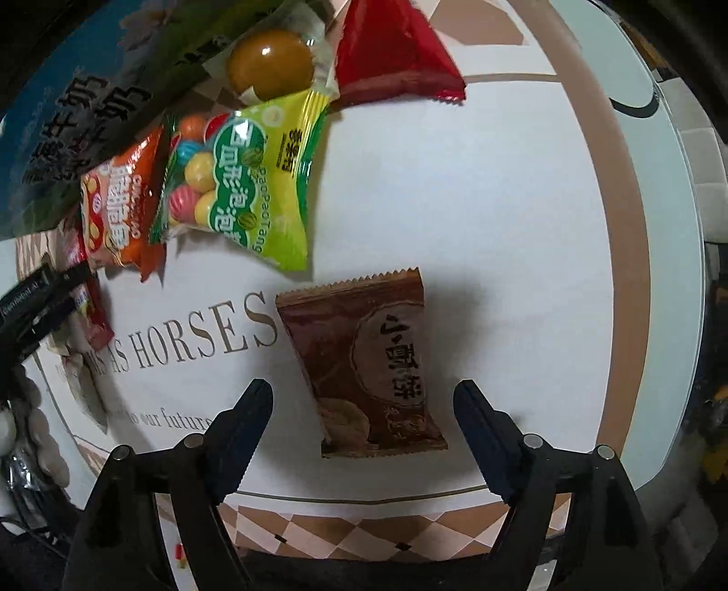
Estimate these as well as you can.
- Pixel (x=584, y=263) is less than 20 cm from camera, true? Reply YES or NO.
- YES
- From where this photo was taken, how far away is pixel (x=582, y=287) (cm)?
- 9.1 cm
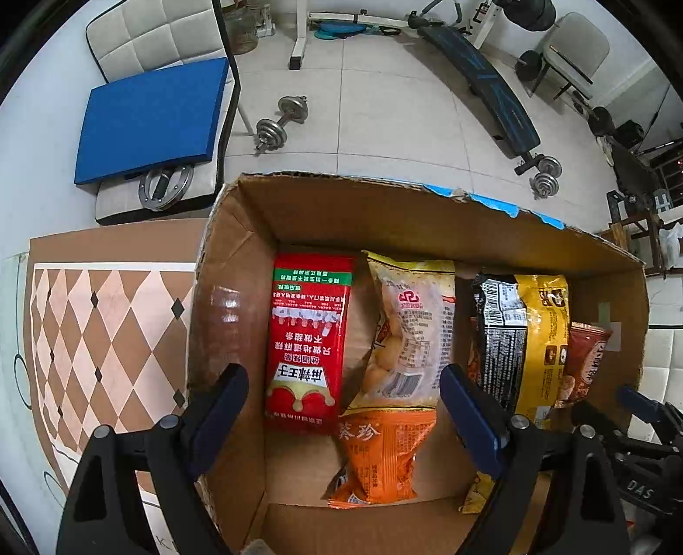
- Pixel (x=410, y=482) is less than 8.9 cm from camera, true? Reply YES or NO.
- NO
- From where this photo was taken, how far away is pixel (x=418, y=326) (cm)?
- 15.5 cm
